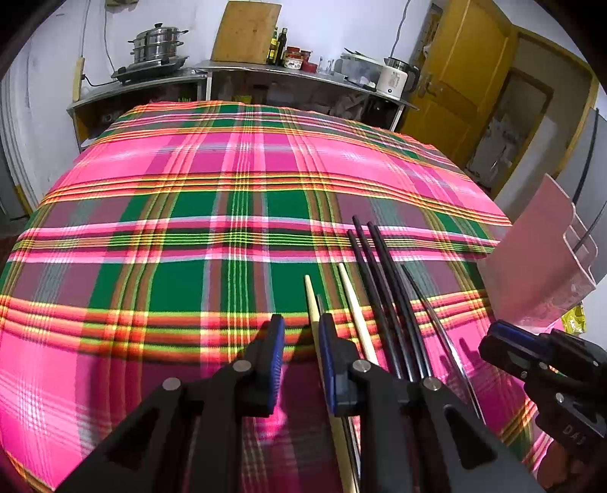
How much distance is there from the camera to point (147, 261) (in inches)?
5.17

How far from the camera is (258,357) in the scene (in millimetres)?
85

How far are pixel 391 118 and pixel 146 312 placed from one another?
144.2 cm

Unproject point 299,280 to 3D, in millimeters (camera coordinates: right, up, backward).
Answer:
(0, -13, -150)

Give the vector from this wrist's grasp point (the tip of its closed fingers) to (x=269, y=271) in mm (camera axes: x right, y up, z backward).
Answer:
(-19, 28, -18)

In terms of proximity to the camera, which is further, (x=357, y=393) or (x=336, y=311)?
(x=336, y=311)

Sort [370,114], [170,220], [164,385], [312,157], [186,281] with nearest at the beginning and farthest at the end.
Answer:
[164,385]
[186,281]
[170,220]
[312,157]
[370,114]

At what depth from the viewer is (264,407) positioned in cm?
6.6

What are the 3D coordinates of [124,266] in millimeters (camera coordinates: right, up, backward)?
(-117, -4, -125)

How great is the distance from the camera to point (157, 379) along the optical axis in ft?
0.303

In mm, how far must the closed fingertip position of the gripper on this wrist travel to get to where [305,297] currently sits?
18

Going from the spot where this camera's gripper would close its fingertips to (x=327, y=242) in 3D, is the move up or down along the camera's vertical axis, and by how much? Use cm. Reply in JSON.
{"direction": "up", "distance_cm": 4.8}

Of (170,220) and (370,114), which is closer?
(170,220)

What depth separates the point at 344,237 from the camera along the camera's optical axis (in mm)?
183

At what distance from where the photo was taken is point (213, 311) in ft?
0.406

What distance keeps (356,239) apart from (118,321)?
18.0cm

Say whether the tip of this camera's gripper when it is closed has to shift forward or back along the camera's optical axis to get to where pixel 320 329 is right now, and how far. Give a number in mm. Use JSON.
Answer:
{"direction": "back", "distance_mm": 22}

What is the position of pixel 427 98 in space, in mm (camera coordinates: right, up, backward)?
(784, 998, -1012)

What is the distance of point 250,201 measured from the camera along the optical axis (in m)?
0.183

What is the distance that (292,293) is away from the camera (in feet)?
0.469

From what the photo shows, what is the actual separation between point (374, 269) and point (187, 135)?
27.6 cm

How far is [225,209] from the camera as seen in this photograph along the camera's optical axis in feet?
0.567

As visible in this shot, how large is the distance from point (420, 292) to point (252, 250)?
13.0 cm

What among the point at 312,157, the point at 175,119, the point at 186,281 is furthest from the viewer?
the point at 175,119

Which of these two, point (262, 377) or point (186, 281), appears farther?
point (186, 281)

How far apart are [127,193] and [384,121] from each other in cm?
145.2

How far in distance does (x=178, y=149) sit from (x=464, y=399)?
1.173 feet
